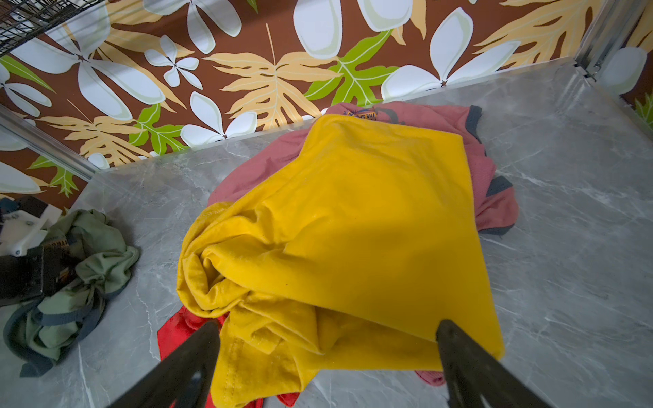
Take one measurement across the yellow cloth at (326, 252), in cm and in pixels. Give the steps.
True size ≈ 28.0 cm
Edge pixels: (177, 282), (475, 224)
Size in pixels = √((475 − 177)² + (282 − 224)²) = 304 px
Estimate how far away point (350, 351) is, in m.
0.157
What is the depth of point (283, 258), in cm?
18.6
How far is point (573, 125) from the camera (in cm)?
31.0
